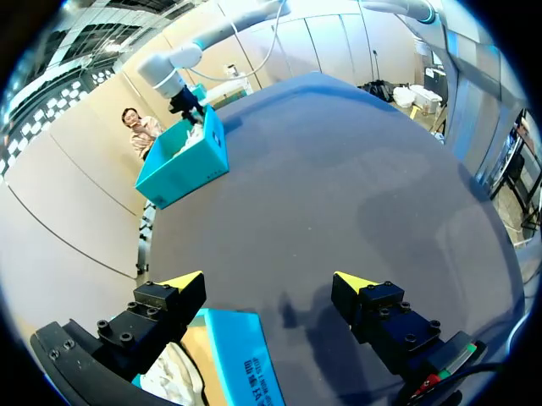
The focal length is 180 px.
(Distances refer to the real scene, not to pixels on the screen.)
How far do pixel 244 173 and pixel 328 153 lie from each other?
24.1cm

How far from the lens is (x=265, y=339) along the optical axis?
0.833 feet

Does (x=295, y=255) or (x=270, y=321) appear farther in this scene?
(x=295, y=255)

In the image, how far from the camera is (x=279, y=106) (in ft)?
2.25

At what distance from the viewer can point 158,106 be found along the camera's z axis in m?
2.03

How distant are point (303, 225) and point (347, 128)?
34.2 centimetres

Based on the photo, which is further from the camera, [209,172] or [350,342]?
[209,172]

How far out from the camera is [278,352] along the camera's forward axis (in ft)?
0.77

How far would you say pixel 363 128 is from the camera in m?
0.45

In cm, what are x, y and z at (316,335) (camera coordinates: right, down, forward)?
(7.7, 21.2, 23.3)

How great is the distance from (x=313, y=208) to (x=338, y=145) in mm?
212

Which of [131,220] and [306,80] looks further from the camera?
[131,220]

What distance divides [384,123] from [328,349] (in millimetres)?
603

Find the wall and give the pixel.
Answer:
(246, 360)

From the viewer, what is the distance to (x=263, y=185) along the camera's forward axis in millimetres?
455

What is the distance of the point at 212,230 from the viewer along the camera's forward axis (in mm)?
433

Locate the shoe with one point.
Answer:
(173, 376)

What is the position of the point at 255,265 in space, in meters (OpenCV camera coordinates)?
(-0.028, 0.116, 0.344)

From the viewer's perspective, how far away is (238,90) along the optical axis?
71.91 inches
